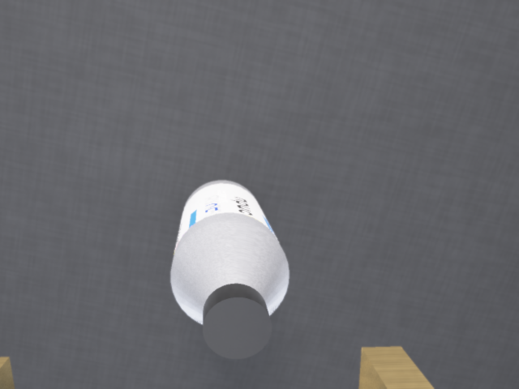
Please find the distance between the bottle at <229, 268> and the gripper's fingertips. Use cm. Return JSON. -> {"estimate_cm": 7}
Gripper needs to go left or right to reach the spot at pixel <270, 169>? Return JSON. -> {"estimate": "right"}
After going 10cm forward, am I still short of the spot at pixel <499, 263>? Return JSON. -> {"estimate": true}
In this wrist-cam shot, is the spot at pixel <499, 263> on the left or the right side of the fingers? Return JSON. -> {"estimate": "right"}
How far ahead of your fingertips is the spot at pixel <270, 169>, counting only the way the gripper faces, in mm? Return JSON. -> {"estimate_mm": 214}
